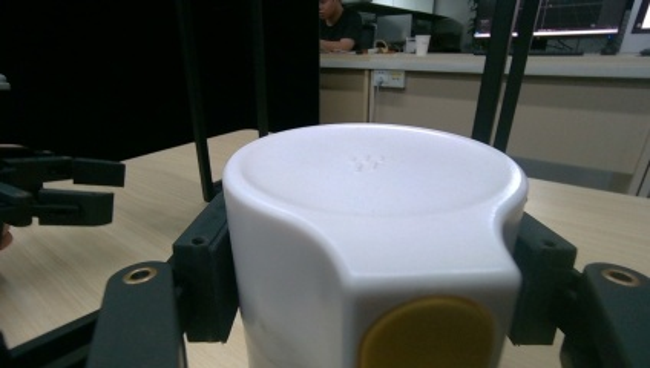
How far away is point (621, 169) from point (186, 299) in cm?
147.6

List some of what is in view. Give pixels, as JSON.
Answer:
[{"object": "round yellow button", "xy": [426, 336]}]

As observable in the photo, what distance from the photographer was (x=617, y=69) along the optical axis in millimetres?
1050

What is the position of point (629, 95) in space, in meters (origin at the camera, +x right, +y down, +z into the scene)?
(0.968, -0.281, 1.054)

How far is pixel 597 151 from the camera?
45.14 inches

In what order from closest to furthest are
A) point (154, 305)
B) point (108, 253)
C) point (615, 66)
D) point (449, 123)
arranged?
point (154, 305) → point (108, 253) → point (615, 66) → point (449, 123)

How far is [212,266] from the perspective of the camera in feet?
0.240

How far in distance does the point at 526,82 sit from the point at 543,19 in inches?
21.70

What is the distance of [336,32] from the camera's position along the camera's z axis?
2339 mm

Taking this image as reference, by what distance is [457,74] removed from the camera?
1.379 meters

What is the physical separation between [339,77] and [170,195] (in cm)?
154.6

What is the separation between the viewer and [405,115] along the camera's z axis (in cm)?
158.5

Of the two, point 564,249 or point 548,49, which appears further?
point 548,49

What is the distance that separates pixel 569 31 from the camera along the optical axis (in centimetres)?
147.1

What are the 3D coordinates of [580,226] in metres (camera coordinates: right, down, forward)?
(0.269, 0.044, 0.348)

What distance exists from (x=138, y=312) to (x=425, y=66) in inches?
61.76

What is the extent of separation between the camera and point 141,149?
1.295 m
